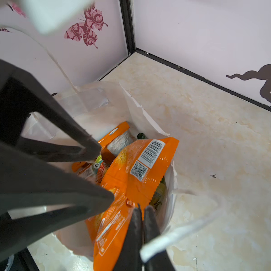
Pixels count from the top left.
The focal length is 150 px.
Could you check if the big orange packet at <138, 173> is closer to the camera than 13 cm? nope
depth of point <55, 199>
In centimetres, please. The depth is 7 cm.
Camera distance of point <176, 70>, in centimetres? I'd estimate 63 cm.
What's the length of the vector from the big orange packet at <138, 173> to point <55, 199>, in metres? They're about 0.10 m apart.
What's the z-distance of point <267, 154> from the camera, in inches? I'd say 16 in.
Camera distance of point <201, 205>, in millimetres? Maybe 372 mm.
